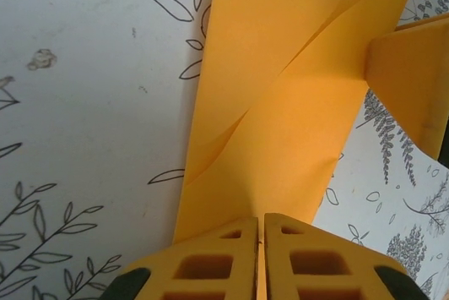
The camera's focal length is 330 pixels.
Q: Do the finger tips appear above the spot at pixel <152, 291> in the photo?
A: Yes.
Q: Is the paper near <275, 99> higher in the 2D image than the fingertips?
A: Yes.
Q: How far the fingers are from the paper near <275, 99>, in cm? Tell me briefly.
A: 3.7 centimetres away.
